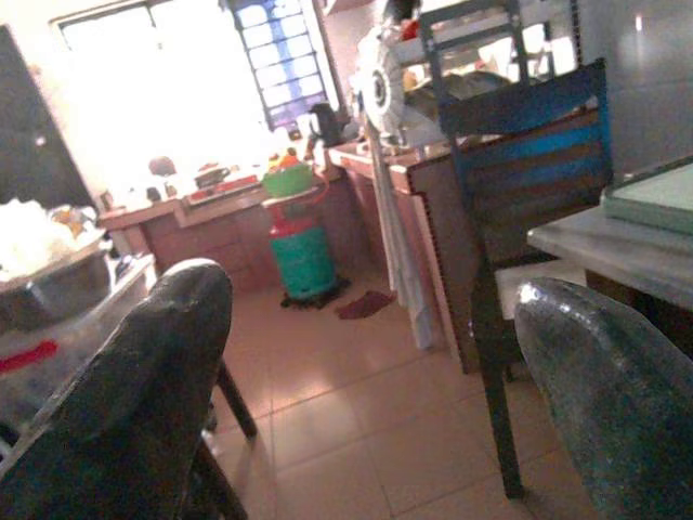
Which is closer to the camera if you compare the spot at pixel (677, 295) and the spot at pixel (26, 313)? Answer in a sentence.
Looking at the spot at pixel (677, 295) and the spot at pixel (26, 313), the camera sits closer to the spot at pixel (677, 295).
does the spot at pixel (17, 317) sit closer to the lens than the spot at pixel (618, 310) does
no
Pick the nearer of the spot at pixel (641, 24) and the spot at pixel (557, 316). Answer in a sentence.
Of the spot at pixel (557, 316) and the spot at pixel (641, 24), the one nearer the lens is the spot at pixel (557, 316).
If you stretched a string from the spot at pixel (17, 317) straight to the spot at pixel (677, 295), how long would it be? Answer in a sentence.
The distance from the spot at pixel (17, 317) to the spot at pixel (677, 295) is 107.3cm.
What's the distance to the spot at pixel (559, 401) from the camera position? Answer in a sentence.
The spot at pixel (559, 401) appears at a camera distance of 8.3cm.
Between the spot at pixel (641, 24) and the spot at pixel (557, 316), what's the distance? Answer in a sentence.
From the spot at pixel (641, 24) to the spot at pixel (557, 316) it is 128.3cm.
